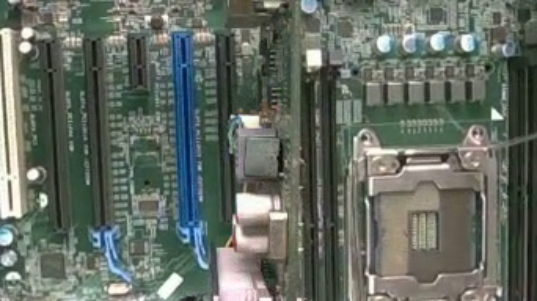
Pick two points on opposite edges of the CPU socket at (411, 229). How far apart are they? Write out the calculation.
Physical span ≈ 7.6 cm
Opposite edges: (346, 232), (496, 226)
Apparent span = √((496 − 346)² + (232 − 226)²) = 150 px
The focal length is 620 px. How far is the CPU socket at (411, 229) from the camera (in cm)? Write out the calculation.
Distance = focal length × physical span / apparent span = 620 × 7.6 / 150 = 31.4 cm
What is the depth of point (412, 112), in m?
0.298
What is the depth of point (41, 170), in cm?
28.8
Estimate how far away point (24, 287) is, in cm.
29.4
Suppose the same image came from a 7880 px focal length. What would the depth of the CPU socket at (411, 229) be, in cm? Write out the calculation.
Distance = focal length × physical span / apparent span = 7880 × 7.6 / 150 = 399.3 cm
